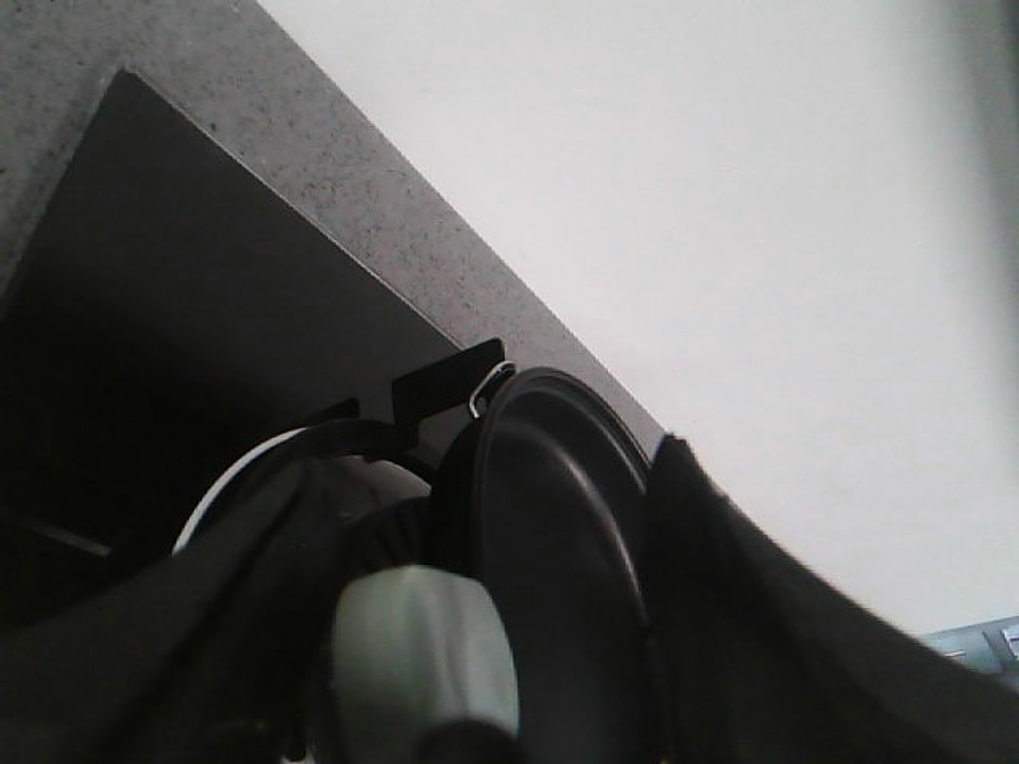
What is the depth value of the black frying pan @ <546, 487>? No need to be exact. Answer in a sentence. From the viewpoint of this photo, the black frying pan @ <546, 487> is 11 in away.
